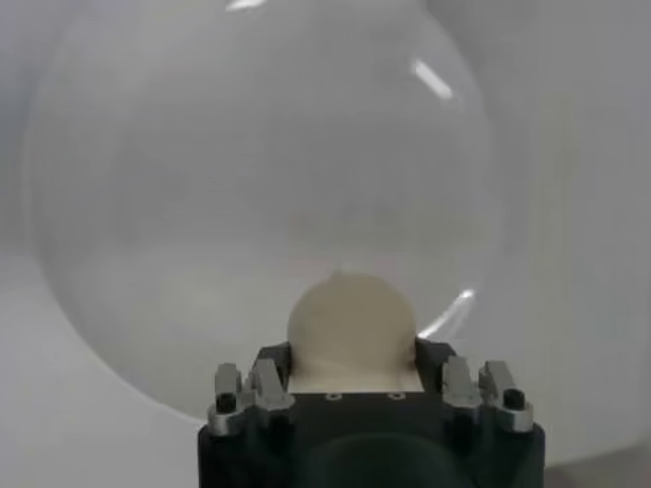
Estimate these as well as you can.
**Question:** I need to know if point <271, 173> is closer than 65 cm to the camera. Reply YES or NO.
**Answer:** YES

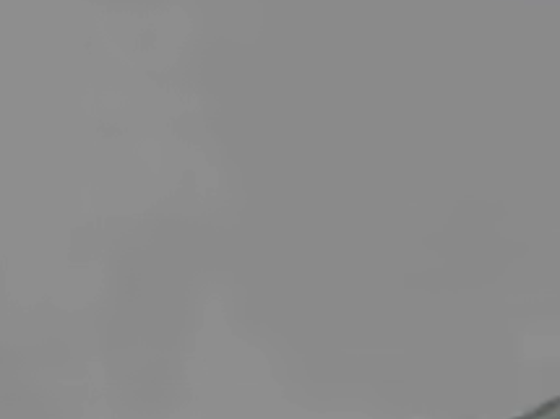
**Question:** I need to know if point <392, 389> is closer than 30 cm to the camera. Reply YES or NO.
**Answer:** NO

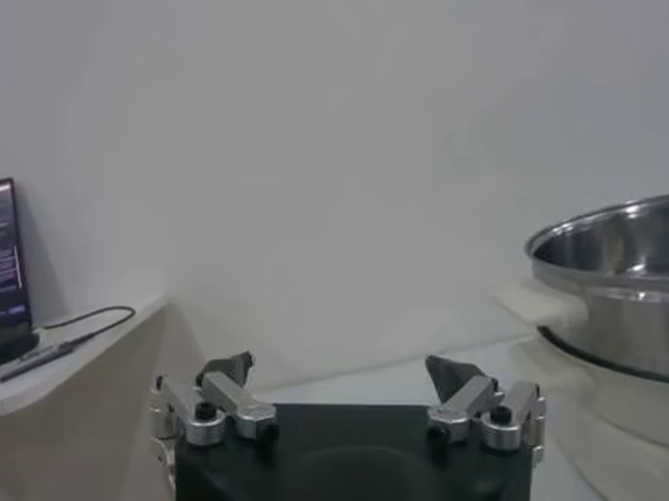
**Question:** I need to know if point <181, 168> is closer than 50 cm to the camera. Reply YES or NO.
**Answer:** NO

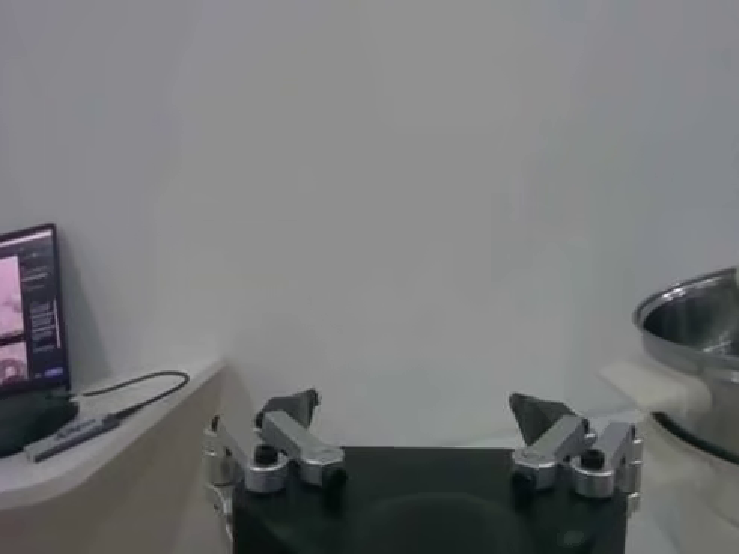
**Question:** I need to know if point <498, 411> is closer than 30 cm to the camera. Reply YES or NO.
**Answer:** NO

